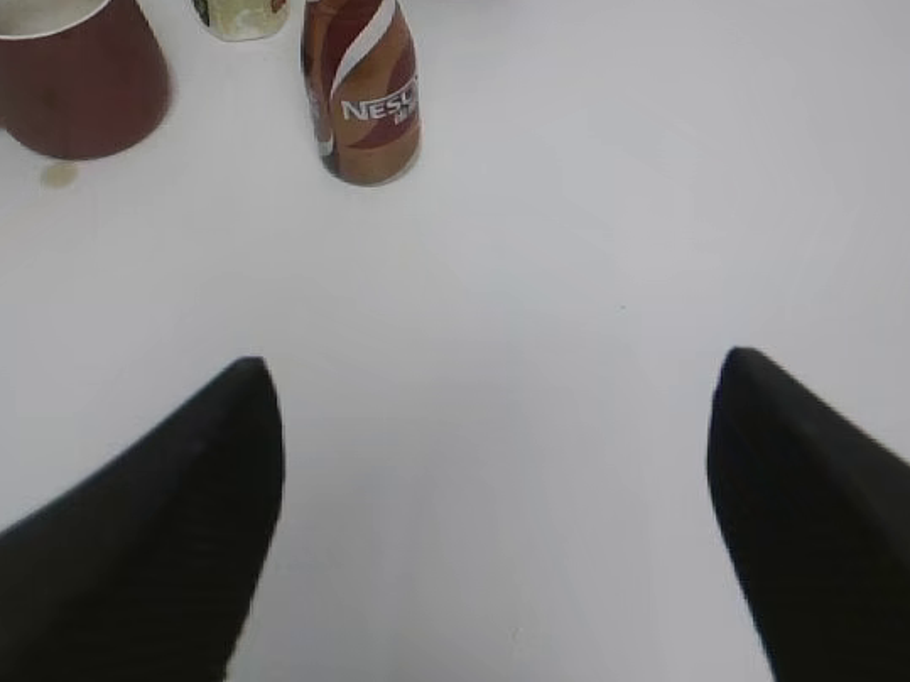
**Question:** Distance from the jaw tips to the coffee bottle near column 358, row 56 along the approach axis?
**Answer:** 11.1 inches in the pointing direction.

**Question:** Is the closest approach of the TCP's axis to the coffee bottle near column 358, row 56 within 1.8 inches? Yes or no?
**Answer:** No.

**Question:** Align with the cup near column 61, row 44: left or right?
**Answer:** Left, judging by the image.

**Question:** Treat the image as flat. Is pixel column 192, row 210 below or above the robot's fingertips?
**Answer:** Pixel column 192, row 210 appears above the robot's fingertips in the image.

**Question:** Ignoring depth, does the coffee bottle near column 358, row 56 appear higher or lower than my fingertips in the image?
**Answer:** In the image, the coffee bottle near column 358, row 56 appears higher than the fingertips.

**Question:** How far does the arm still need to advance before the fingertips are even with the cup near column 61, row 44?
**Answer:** 11.8 inches or so.

